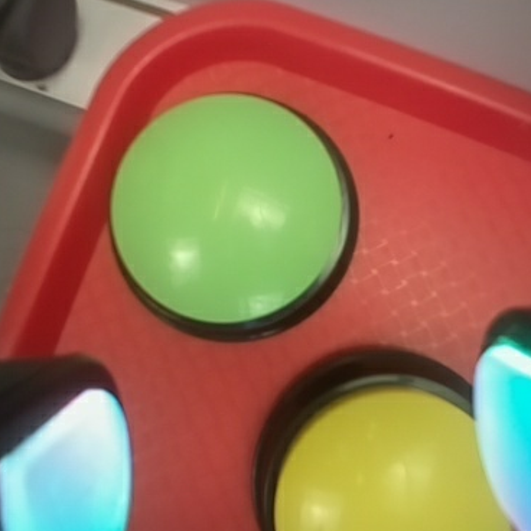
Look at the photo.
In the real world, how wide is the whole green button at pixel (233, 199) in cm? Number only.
7.2
